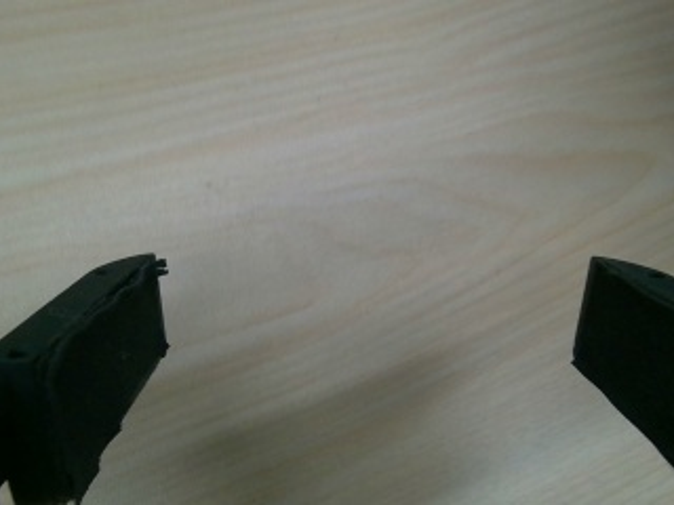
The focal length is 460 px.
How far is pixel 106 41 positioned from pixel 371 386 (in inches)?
5.61

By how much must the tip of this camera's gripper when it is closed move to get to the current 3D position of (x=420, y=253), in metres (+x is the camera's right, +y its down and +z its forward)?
(0.018, -0.007, 0.027)

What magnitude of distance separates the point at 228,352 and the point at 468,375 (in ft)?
0.222

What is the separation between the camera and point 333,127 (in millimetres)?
149

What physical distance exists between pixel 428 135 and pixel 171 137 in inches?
3.31

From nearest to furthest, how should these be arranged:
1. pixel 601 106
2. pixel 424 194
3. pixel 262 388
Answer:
pixel 262 388, pixel 424 194, pixel 601 106

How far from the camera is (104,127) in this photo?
0.142 m

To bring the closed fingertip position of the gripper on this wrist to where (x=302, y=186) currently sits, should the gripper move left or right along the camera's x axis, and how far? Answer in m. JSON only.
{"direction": "left", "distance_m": 0.018}

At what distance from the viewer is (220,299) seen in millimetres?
127

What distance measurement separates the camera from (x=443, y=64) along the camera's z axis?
0.166 metres

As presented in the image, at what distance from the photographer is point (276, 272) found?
0.132m

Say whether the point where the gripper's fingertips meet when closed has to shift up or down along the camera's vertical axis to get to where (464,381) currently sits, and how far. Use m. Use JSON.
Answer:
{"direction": "down", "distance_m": 0.029}

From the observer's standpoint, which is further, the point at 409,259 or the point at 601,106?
the point at 601,106

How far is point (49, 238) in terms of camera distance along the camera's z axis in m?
0.128

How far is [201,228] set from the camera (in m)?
0.135

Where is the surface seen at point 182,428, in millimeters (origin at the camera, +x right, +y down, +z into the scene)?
(-40, 45, 116)

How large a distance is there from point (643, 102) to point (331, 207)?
0.127 m

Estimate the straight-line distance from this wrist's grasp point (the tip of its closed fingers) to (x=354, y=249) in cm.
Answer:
2.6

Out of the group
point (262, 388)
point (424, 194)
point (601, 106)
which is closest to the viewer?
point (262, 388)

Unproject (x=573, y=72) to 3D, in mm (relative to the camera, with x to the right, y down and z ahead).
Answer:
(88, -67, 171)

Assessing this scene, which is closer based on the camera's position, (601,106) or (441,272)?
(441,272)

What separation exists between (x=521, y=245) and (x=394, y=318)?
4.9 centimetres

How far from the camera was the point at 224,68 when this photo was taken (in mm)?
152

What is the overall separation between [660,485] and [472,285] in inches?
2.90

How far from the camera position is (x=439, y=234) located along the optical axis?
0.464 ft

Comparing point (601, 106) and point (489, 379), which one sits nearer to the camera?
point (489, 379)

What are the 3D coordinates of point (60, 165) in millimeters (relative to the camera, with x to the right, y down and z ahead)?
(-83, -26, 135)
